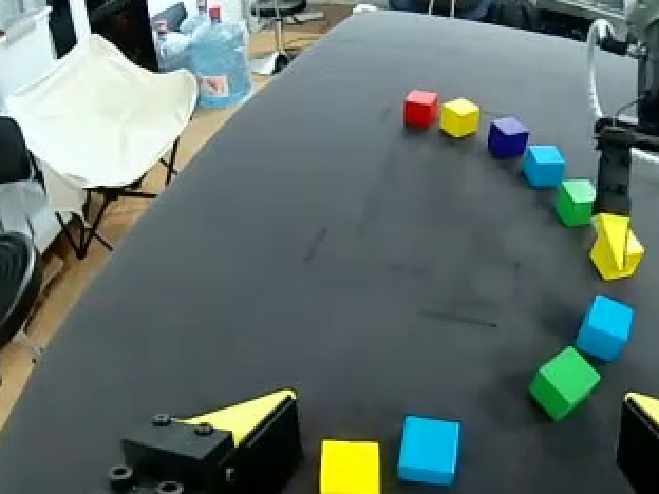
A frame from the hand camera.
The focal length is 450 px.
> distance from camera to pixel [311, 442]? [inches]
Somewhere near 10.1 inches.
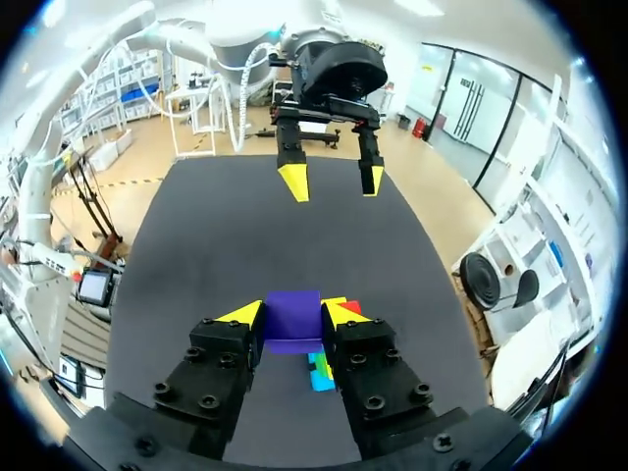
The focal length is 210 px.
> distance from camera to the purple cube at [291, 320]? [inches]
Somewhere near 3.8 inches.
